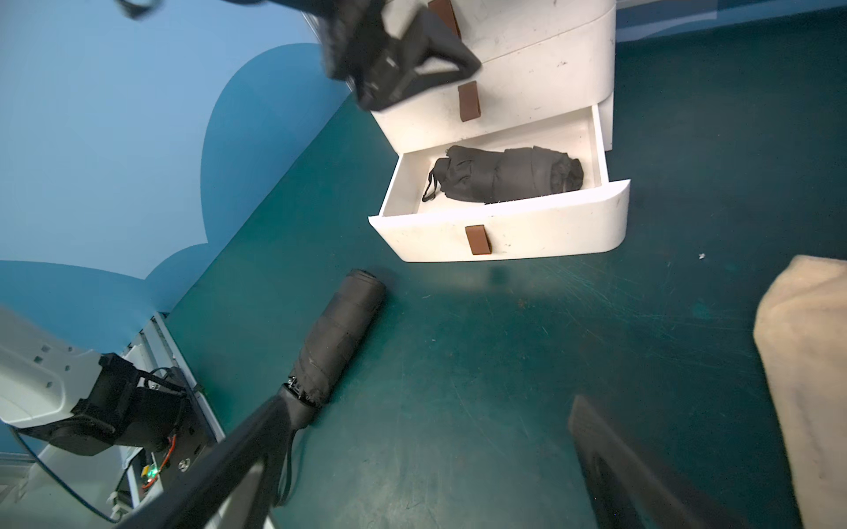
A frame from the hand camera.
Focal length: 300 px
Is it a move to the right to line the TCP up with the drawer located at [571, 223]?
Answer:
yep
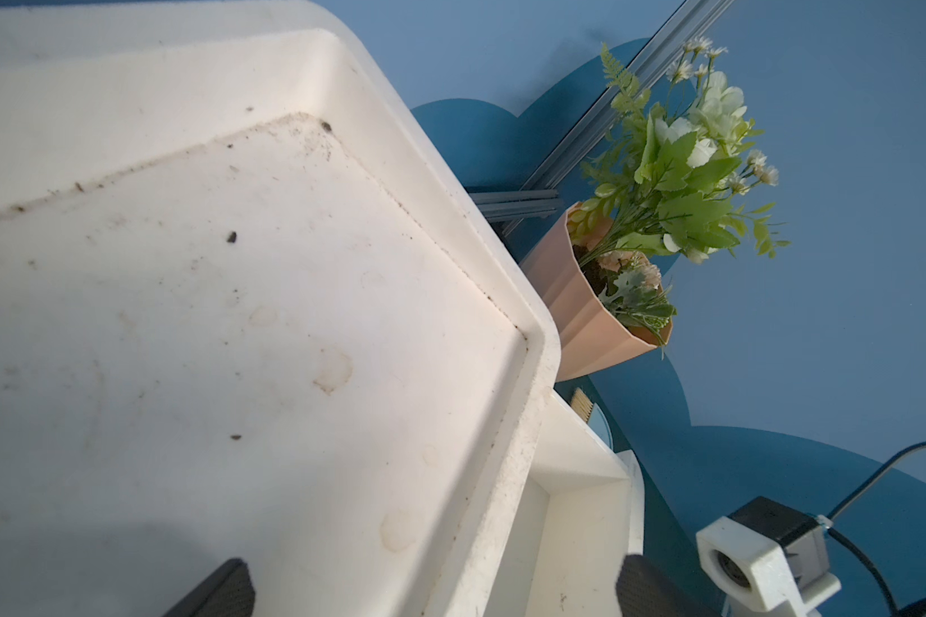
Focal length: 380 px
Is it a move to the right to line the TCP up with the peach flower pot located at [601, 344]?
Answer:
yep
